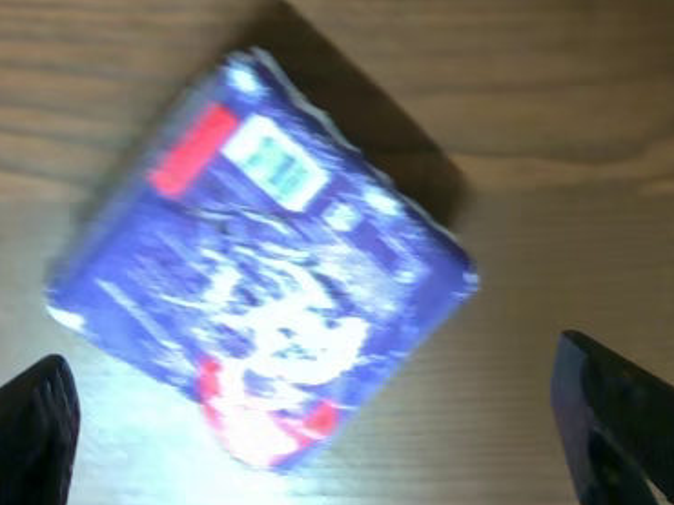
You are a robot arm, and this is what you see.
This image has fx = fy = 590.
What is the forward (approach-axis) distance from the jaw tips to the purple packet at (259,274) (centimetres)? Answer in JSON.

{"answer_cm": 11.0}

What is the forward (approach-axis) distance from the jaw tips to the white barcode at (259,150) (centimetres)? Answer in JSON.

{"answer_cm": 12.5}

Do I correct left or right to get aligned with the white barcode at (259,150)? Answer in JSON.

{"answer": "left"}

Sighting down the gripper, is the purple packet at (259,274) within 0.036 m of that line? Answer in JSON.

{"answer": false}

